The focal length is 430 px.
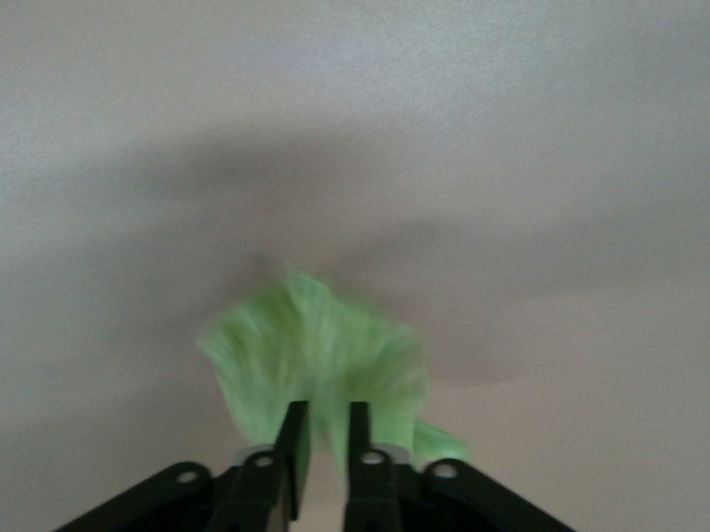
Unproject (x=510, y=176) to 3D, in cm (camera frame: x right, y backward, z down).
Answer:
(8.4, -23.4, -5.0)

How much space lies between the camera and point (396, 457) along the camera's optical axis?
130mm

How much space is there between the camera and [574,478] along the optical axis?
12.09 inches

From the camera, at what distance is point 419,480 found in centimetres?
11.4

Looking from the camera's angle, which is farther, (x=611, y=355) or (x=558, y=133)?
(x=611, y=355)

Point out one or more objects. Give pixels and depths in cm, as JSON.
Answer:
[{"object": "leaf", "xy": [316, 359], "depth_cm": 16.8}]

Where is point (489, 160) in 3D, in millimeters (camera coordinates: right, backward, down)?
(71, -231, -58)

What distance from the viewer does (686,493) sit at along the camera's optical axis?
1.034 feet

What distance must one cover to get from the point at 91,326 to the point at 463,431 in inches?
9.66

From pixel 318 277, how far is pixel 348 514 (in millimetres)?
169

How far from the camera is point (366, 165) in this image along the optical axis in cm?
23.0

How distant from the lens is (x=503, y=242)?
9.70 inches

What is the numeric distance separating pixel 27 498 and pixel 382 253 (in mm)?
300

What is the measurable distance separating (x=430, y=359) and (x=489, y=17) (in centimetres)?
19.2

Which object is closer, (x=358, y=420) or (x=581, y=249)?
(x=358, y=420)

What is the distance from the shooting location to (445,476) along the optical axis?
10.7cm

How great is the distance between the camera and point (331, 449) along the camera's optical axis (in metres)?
0.173
